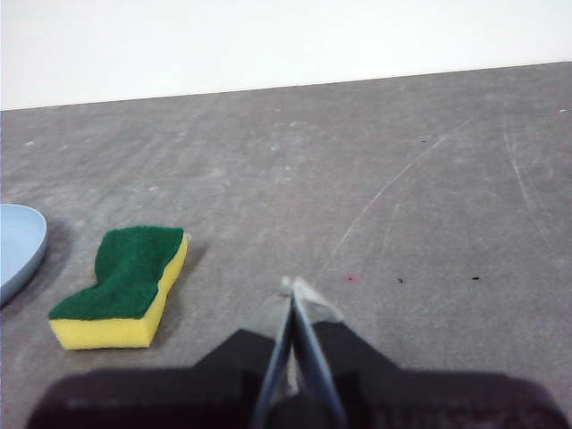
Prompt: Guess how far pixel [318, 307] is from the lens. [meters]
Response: Roughly 0.110 m.

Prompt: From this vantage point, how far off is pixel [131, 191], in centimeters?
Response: Roughly 47.3 cm.

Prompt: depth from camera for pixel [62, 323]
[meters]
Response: Roughly 0.253 m.

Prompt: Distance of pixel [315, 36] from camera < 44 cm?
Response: No.

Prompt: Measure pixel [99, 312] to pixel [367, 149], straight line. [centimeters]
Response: Roughly 35.0 cm.

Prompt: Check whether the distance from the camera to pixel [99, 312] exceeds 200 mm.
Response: Yes.

